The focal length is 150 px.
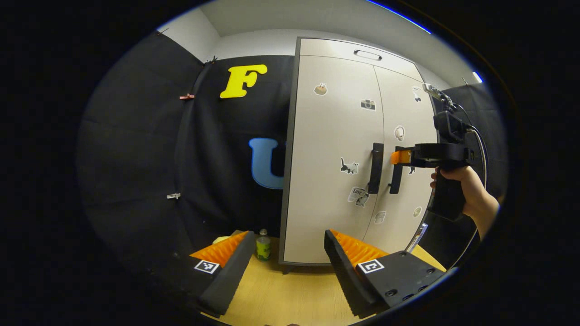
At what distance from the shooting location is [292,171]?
37.3 centimetres

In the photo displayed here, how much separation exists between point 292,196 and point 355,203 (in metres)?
0.18

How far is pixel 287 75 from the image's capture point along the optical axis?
743mm

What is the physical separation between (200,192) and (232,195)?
0.22 metres

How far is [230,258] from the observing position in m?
0.08

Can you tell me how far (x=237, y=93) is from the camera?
2.425ft

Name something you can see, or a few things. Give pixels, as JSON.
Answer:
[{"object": "wooden floor", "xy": [290, 294]}]

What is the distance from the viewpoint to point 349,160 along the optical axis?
356 mm

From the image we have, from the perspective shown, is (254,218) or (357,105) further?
(254,218)

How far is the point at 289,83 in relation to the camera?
0.75 meters

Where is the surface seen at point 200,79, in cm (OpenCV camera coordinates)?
(-60.4, -66.8, 68.4)

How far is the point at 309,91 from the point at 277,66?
0.64 metres

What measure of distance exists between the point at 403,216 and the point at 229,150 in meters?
0.90

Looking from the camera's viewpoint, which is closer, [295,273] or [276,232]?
[295,273]

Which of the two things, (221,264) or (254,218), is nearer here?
(221,264)

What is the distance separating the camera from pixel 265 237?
0.54 metres

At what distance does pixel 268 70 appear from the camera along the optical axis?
73.7 cm

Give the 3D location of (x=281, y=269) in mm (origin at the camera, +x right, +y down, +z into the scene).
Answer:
(-34, 532, 492)
